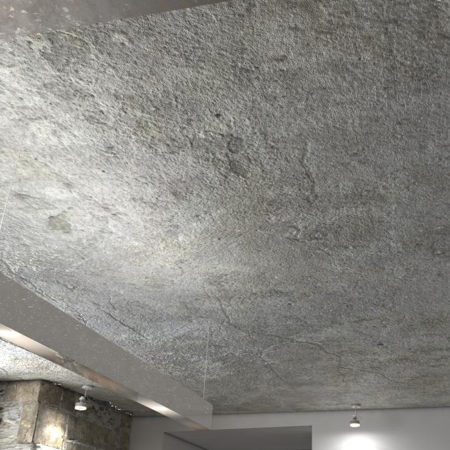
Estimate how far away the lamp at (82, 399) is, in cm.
414.2
